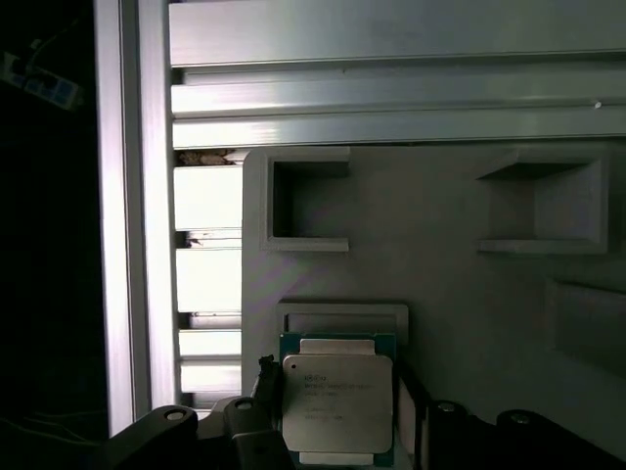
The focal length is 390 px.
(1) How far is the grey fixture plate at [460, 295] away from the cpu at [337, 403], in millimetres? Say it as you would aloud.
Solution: seventy-seven millimetres
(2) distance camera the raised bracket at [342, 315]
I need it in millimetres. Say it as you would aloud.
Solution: one hundred sixty-eight millimetres
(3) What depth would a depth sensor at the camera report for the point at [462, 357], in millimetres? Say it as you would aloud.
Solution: one hundred seventy-nine millimetres
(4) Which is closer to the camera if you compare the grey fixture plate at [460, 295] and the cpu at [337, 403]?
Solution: the cpu
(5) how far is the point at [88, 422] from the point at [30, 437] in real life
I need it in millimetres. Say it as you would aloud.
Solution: one hundred seventy millimetres
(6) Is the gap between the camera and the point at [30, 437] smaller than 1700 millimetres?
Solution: yes
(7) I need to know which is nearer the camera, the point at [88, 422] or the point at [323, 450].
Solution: the point at [323, 450]
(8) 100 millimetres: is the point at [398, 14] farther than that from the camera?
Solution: yes
